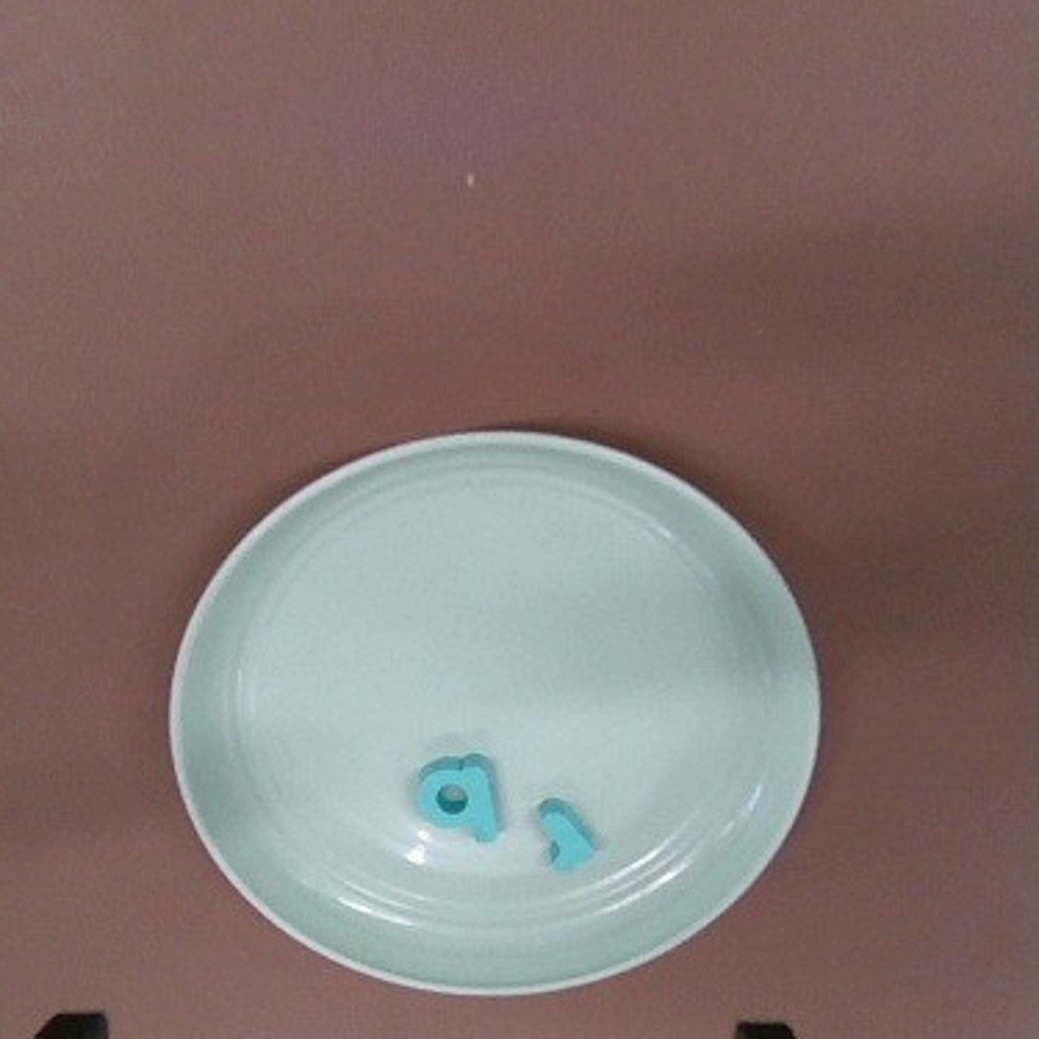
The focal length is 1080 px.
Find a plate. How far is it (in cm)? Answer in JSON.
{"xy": [516, 610], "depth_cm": 33.2}
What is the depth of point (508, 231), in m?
0.287
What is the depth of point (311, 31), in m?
0.265
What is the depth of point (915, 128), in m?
0.277
